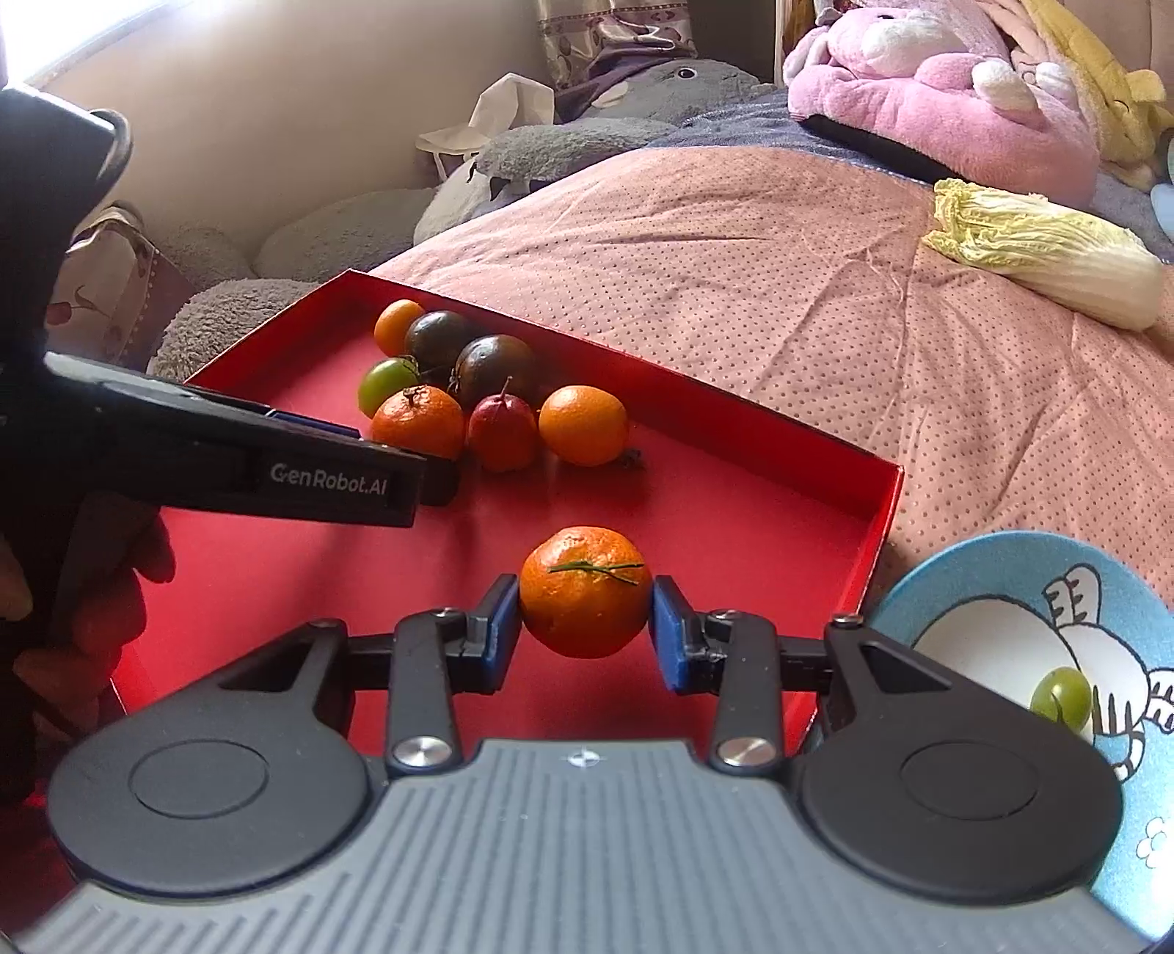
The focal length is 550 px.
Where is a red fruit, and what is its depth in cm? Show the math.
Pixel: (503, 428)
Endpoints: (494, 395), (508, 470)
Size in pixels = √((508 - 494)² + (470 - 395)²) = 76 px
Actual size ≈ 3.1 cm
Depth = focal length · actual size / size in pixels = 550 · 3.1 / 76 = 22.4 cm
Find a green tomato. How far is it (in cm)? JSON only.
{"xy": [389, 376], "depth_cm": 24.1}
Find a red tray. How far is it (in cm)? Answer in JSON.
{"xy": [764, 514], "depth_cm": 20.7}
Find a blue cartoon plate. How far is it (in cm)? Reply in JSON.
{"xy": [1012, 607], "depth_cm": 16.0}
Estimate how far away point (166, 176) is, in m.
0.735
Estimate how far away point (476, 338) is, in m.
0.265
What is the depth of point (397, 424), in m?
0.215
